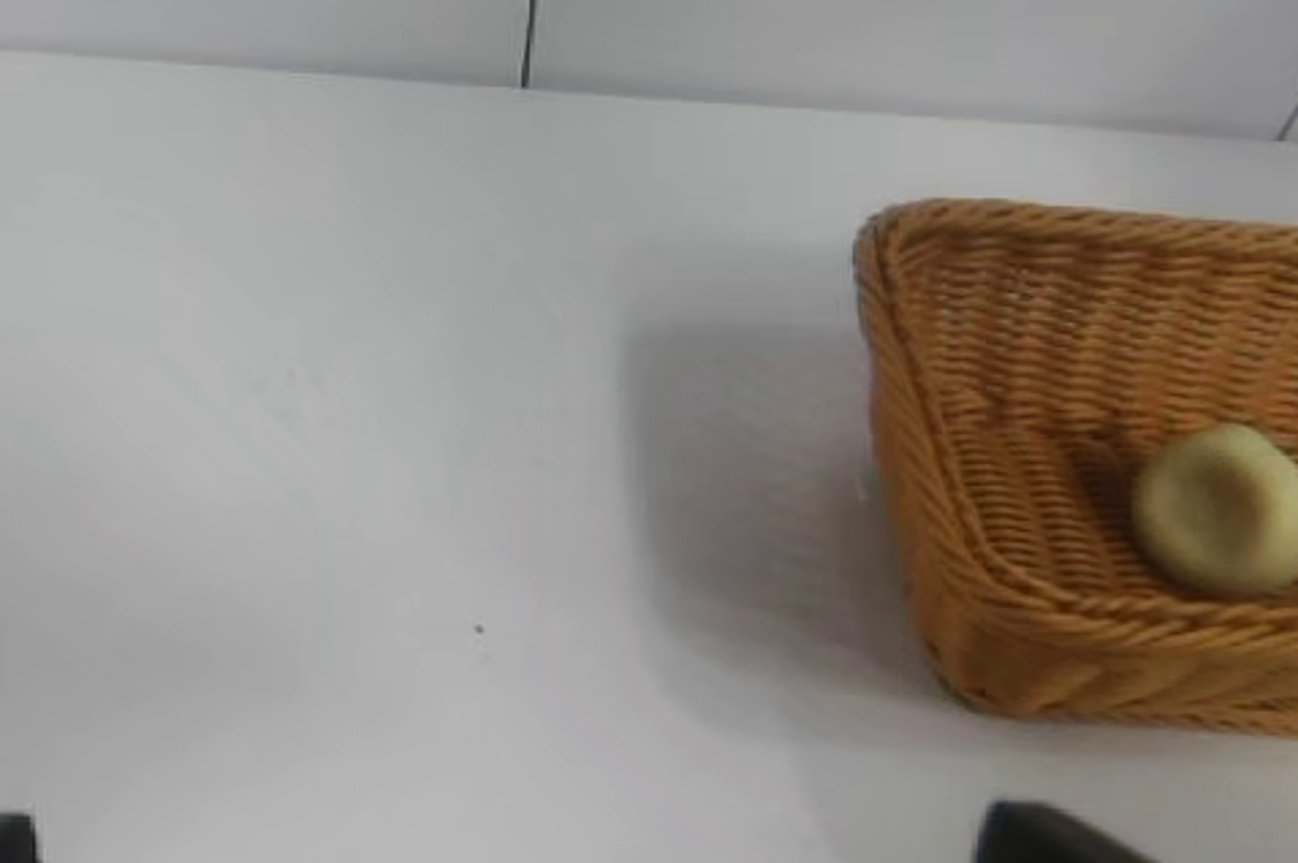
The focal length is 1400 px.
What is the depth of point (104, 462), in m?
0.499
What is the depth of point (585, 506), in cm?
50.6
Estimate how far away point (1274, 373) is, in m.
0.540
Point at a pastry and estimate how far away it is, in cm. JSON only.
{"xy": [1228, 508], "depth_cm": 47.5}
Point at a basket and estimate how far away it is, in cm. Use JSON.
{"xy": [916, 516], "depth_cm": 42.8}
